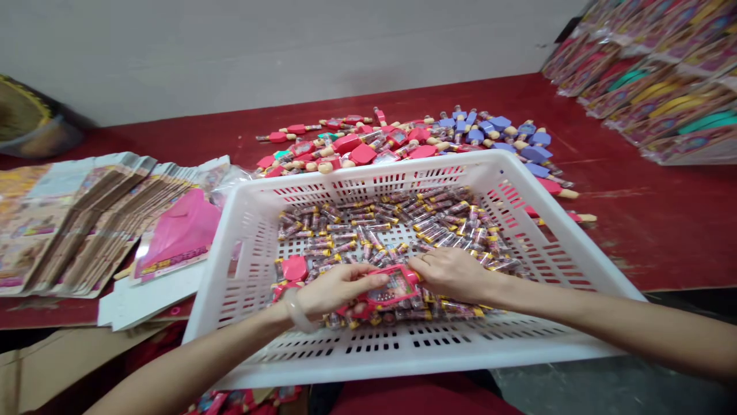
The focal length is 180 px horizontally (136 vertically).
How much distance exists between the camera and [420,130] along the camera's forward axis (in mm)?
575

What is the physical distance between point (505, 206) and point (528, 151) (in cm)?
34.2

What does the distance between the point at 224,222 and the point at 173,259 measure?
323mm

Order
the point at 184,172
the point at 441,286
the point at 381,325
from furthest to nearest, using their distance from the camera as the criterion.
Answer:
1. the point at 184,172
2. the point at 381,325
3. the point at 441,286

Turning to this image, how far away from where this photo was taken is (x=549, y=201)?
0.30m

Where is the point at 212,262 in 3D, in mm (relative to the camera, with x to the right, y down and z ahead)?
(-254, 121, 307)

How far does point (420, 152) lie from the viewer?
48.4 centimetres

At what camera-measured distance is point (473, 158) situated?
394 mm

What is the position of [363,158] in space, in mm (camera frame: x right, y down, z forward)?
(1, -161, 447)

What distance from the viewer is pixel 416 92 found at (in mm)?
879

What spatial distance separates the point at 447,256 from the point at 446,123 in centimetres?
71.3

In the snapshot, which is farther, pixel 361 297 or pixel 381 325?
pixel 381 325

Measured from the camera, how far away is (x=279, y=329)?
20.1 cm

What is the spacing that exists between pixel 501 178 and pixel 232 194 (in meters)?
0.57

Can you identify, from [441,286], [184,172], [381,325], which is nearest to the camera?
[441,286]

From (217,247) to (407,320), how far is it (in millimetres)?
401

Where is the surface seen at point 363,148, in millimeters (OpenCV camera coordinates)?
(1, -193, 448)

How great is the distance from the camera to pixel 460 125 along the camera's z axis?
25.62 inches

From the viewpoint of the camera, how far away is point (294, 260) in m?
0.62

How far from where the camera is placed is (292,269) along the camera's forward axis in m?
0.61

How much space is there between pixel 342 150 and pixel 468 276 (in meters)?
0.45
